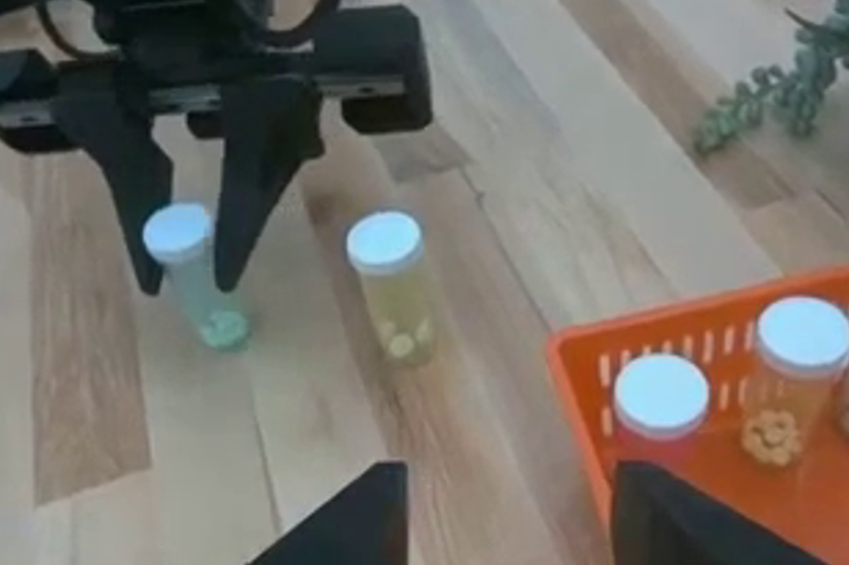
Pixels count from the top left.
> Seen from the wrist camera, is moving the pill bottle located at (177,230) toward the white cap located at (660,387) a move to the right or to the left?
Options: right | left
right
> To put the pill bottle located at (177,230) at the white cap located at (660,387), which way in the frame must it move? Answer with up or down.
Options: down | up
down
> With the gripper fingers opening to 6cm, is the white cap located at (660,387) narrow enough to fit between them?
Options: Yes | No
Yes
